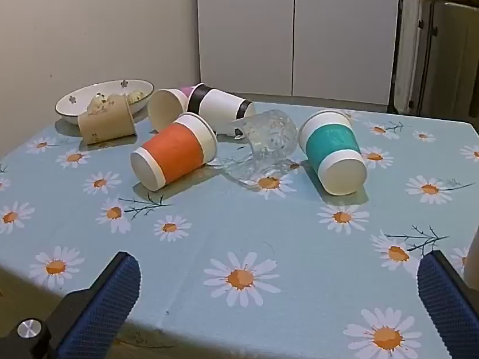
Prompt: Would nudging the camera leftward bring the teal-sleeved cup at x=326, y=135 closer to the middle of the view?
Response: no

Prompt: If the photo is flipped horizontally, on which side of the teal-sleeved cup at x=326, y=135 would the orange-sleeved paper cup at x=186, y=145 appear: left or right?
Response: right

